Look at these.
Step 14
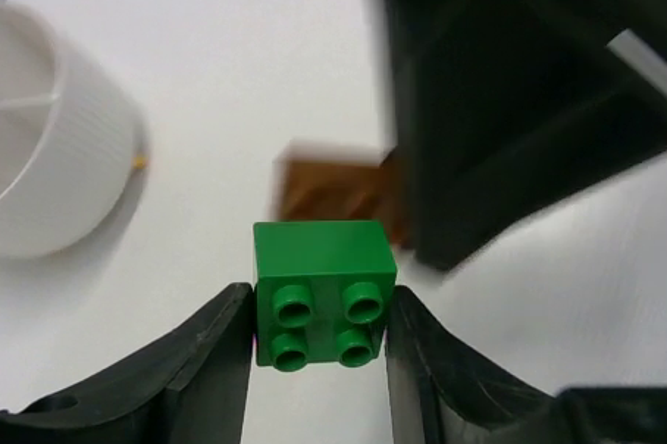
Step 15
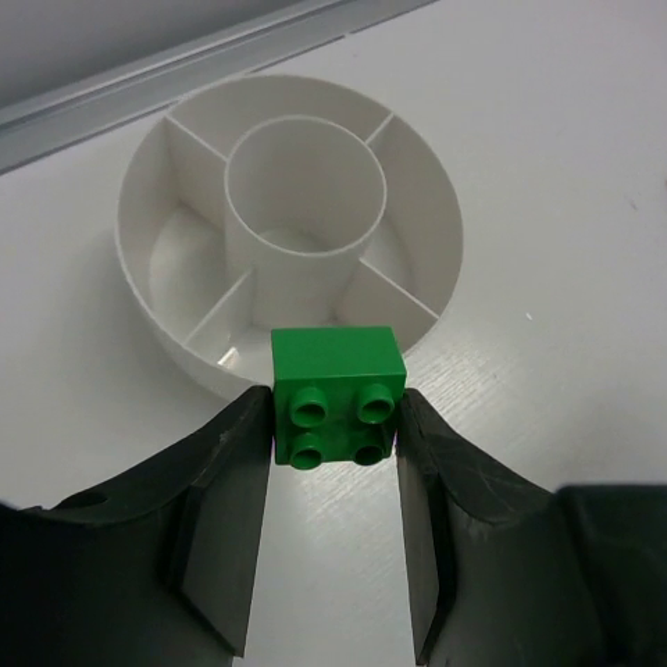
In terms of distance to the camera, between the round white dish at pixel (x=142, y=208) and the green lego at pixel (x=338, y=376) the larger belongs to the round white dish.
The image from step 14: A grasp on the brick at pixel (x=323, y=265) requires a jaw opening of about 0.031 m.
